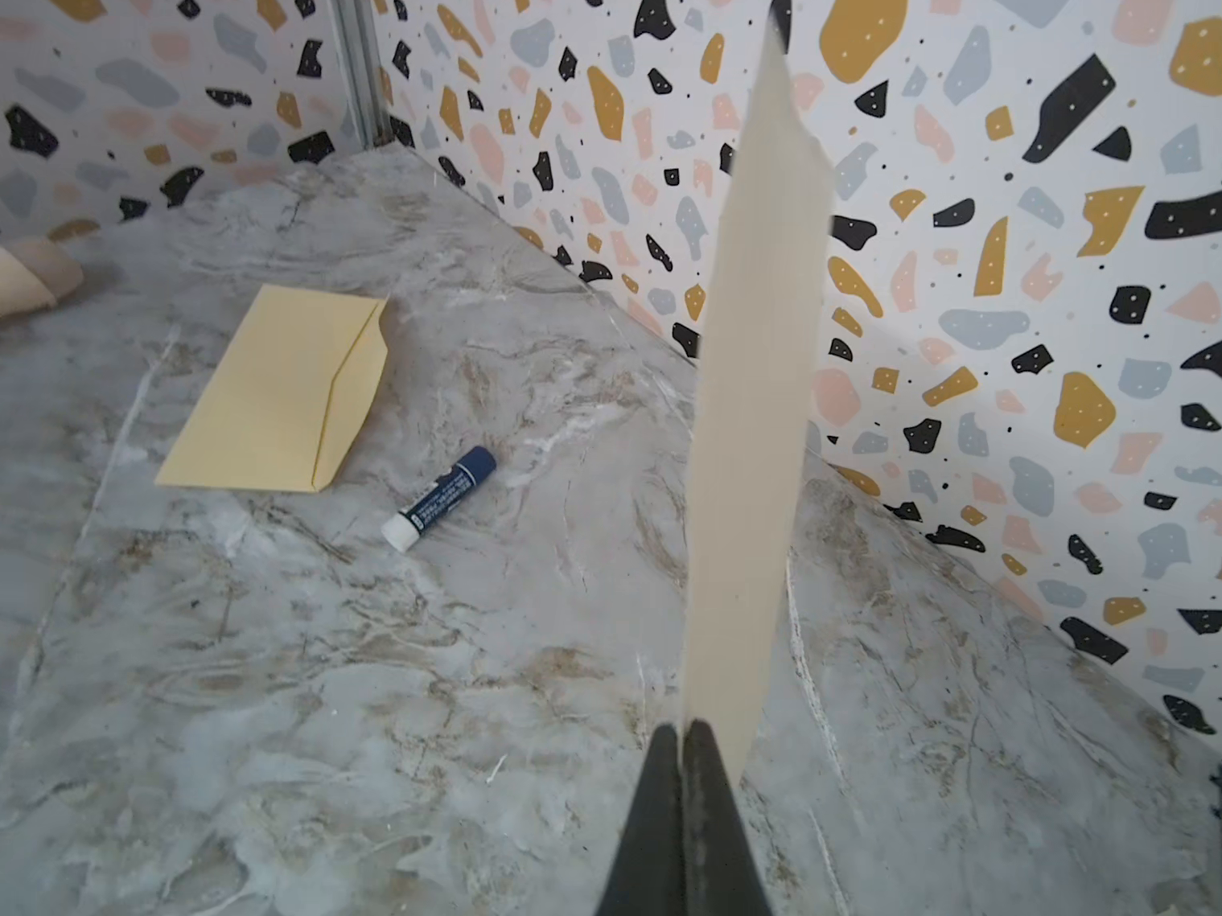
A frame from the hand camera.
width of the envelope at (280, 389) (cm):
14.3
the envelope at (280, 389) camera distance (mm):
476
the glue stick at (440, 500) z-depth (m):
0.431
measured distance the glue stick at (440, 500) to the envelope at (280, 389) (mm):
188
